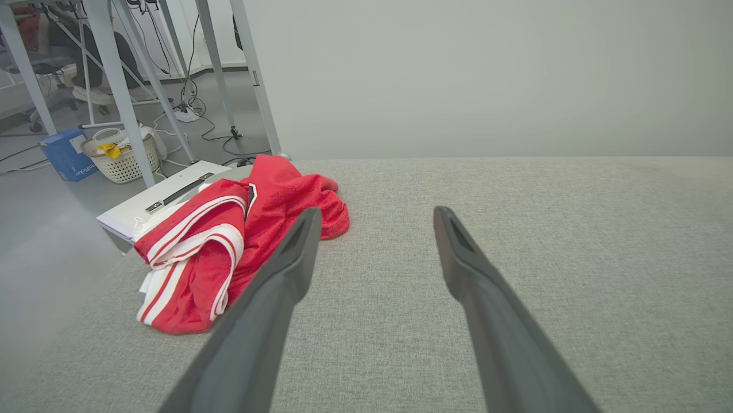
Input: Give me the depth of the blue box at pixel (65, 155). Report lengths in inches.
Output: 40.5
Input: How far into the scene is the white lattice basket at pixel (123, 163), counting from the camera? Report lengths in inches.
Output: 39.3
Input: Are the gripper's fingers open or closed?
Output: Open
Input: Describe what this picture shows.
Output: A crumpled red cloth item with white stripes lies at the left of a grey fabric-covered surface in front of two dark gripper fingers, with a basket, a blue box, cables and metal legs on the floor behind.
Input: The spot at pixel (582, 308) is how far from the camera? Report lengths in inches.
Output: 8.4
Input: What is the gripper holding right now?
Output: Nothing
Input: how far away is the spot at pixel (289, 75) from the camera in this shot
Report lengths in inches.
Output: 22.7
